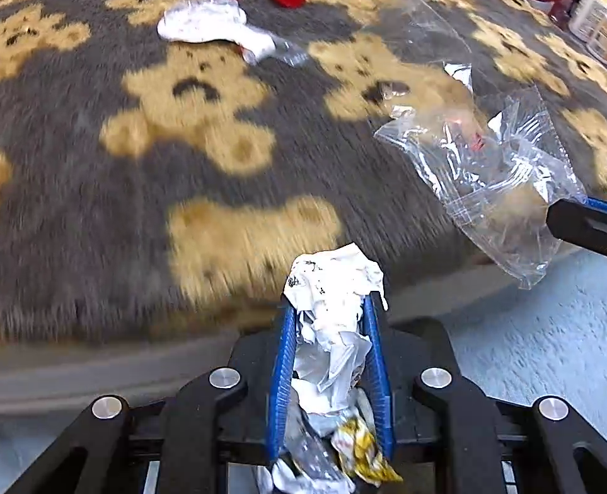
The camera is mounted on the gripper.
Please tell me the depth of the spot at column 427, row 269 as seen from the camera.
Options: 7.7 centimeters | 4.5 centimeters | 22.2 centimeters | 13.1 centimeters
22.2 centimeters
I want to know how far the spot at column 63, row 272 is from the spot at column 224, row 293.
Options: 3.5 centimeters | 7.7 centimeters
7.7 centimeters
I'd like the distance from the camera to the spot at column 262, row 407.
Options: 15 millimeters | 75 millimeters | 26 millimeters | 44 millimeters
75 millimeters
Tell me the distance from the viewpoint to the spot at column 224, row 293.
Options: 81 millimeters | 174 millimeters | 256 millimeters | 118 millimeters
174 millimeters
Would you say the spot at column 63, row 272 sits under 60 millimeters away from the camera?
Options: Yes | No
No
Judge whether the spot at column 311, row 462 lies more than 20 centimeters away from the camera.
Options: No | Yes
Yes
